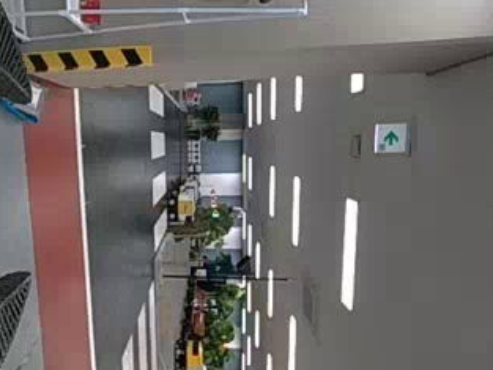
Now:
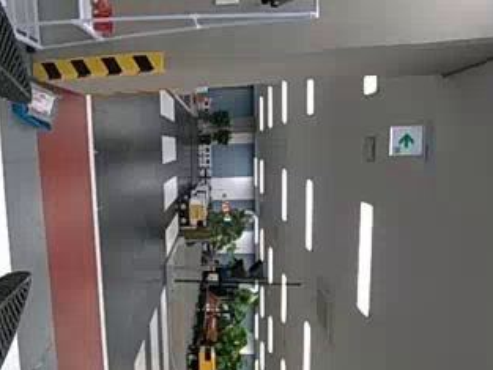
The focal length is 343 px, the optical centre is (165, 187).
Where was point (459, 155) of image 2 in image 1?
[441, 152]
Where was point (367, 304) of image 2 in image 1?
[351, 297]
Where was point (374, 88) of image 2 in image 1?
[360, 87]
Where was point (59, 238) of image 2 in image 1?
[45, 233]
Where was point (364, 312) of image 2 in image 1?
[348, 306]
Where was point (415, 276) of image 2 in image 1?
[397, 271]
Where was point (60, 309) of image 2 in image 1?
[47, 304]
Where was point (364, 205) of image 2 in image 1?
[349, 201]
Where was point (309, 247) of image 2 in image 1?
[296, 243]
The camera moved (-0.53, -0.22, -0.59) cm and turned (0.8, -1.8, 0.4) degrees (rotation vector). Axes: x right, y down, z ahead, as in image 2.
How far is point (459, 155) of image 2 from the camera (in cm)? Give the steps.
Same point in image 1: (441, 152)
Lens distortion: small
With the camera's turn undone = (441, 152) rotated by (-0.8, 1.8, -0.4) degrees = (459, 154)
Shift in y = 154 - 155 = -1 px, too small to triangulate
Depth ~ 228.3 cm
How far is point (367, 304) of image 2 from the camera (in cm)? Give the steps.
Same point in image 1: (351, 297)
Lens distortion: small
With the camera's turn undone = (351, 297) rotated by (-0.8, 1.8, -0.4) degrees = (367, 303)
Shift in y = 303 - 304 = -1 px, too small to triangulate
Depth ~ 376.4 cm
